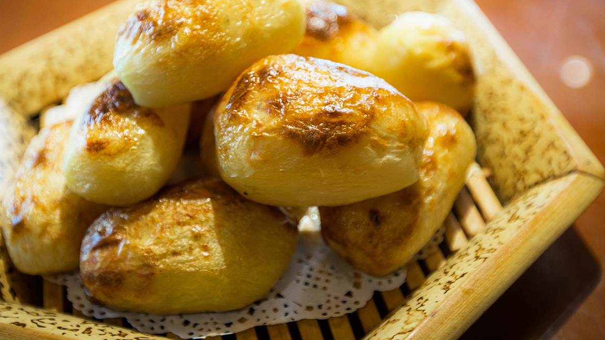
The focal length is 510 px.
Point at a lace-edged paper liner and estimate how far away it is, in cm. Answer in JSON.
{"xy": [285, 298], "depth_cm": 18.0}
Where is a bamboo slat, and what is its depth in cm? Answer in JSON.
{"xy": [483, 193], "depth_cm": 20.0}
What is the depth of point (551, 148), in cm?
18.5
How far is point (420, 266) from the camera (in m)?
0.190
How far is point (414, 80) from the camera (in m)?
0.195
